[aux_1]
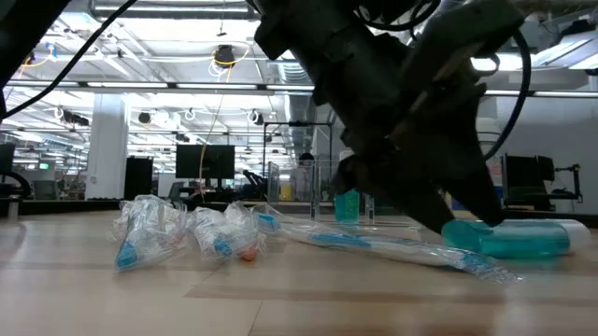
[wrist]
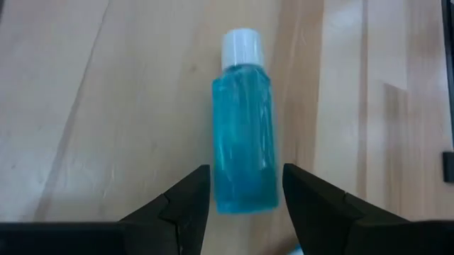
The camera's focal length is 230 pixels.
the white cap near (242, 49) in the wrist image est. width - 2.0 cm.
